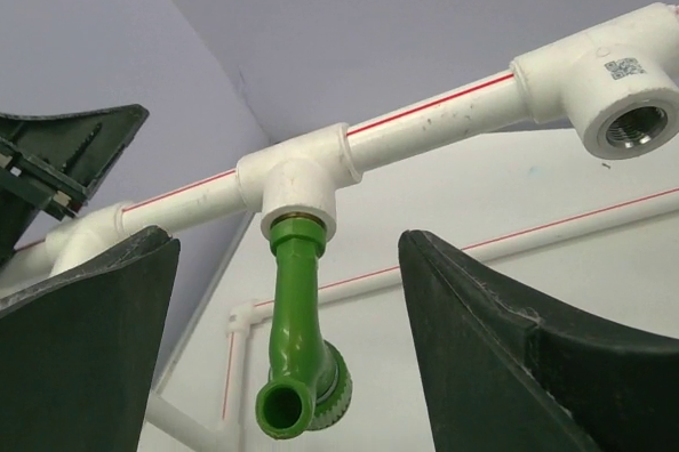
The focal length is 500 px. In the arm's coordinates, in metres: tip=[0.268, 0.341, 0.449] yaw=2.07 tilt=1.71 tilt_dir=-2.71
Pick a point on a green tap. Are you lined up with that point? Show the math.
Green tap: pixel (303, 401)
Spot straight below the gripper: below the image
Gap right in the image: about -0.024 m
Gap up in the image: about -0.022 m, after correcting for the viewing angle (in raw pixels, the point is above the landing spot)
Image right, in the arm's axes = (cos(yaw), sin(yaw)) = (cos(2.07), sin(2.07)) = (-0.479, 0.878)
Image up, in the arm's axes = (-sin(yaw), cos(yaw)) = (-0.878, -0.479)
Move = gap right * image right + gap up * image up = -0.024 * (-0.479, 0.878) + (-0.022) * (-0.878, -0.479) = (0.031, -0.011) m
Goal = tip + move = (0.268, 0.341) + (0.031, -0.011) = (0.299, 0.330) m
Length of the move = sqrt(0.031^2 + (-0.011)^2) = 0.033 m
Lined up (within 0.02 m)? 0.033 >= 0.02, so no
